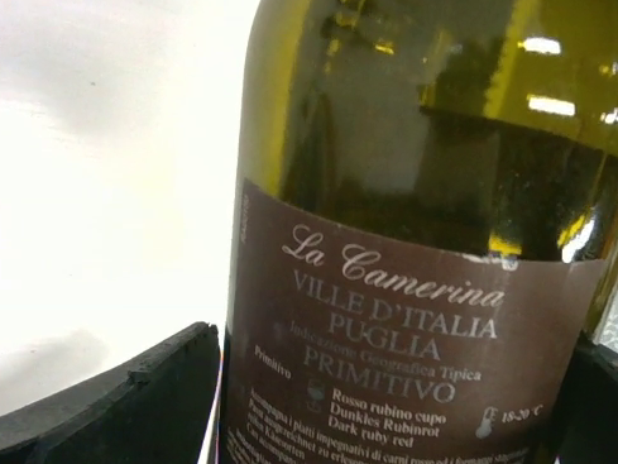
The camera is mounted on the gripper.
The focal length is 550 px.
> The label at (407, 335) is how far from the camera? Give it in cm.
7.5 cm
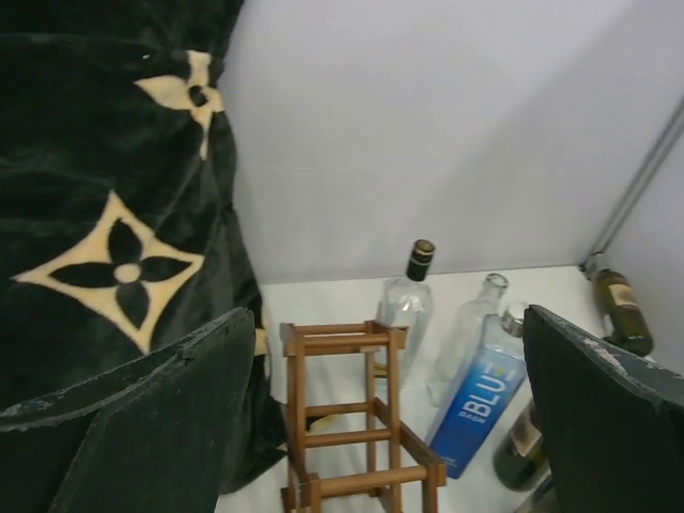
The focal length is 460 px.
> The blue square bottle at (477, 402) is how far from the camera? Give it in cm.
52.2 cm
